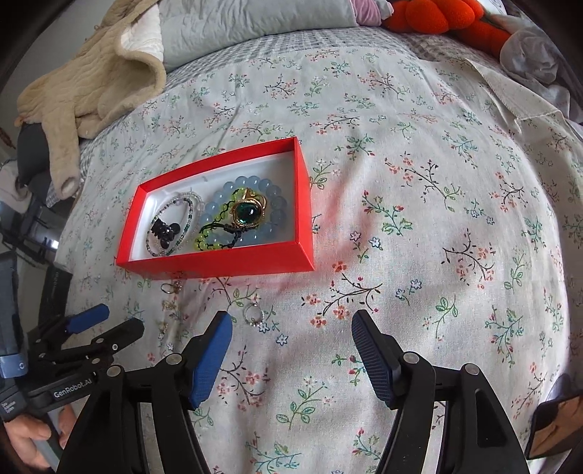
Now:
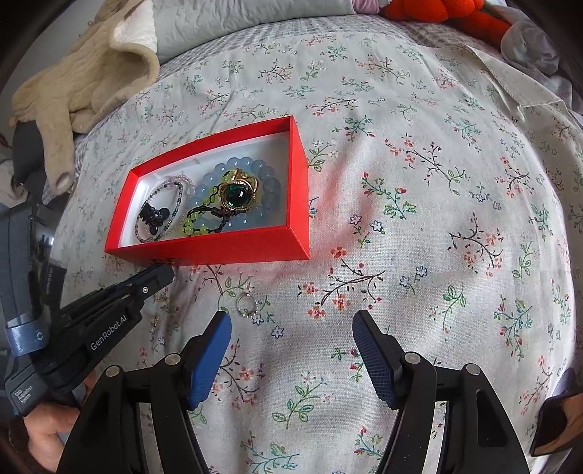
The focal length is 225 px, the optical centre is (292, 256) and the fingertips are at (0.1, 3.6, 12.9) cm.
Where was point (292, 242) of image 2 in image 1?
[299, 256]
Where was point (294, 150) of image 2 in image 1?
[299, 170]
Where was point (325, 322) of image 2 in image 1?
[326, 331]
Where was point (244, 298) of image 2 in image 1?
[251, 308]
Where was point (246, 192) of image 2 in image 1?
[256, 210]
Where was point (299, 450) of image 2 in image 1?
[301, 449]
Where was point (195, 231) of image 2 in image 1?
[209, 246]
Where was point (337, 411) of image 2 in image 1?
[336, 413]
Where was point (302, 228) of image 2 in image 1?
[307, 243]
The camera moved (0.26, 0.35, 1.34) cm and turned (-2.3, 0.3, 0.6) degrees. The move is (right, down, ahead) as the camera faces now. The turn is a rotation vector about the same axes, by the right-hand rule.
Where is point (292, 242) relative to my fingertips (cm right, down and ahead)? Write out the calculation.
Match in image 1: (299, 256)
Lens distortion: small
Corrected for the turn = (299, 256) rotated by (2.3, -0.3, -0.6) degrees = (298, 247)
Shift in x = 298 - 292 = 6 px, too small to triangulate
Depth by eye ≈ 13.2 cm
Right of the camera = (x - centre x) * depth / focal length = (292 - 292) * 13.2 / 225 = 0.0 cm
Down from the camera = (y - centre y) * depth / focal length = (242 - 256) * 13.2 / 225 = -0.8 cm
From the fingertips = (right, down, depth) - fingertips = (0.0, -0.8, 13.2) - (0.1, 3.6, 12.9) = (-0.1, -4.4, 0.3) cm
Is that point where the fingertips would close? no
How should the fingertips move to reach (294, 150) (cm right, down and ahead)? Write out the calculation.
Match in image 1: (299, 170)
Lens distortion: too large to triangulate
Depth by eye ≈ 13.5 cm
Right of the camera ≈ 0.1 cm
Down from the camera ≈ -6.9 cm
From the fingertips = (right, down, depth) - fingertips = (0.1, -6.9, 13.5) - (0.1, 3.6, 12.9) = (0.0, -10.5, 0.6) cm
Is that point where the fingertips would close? no
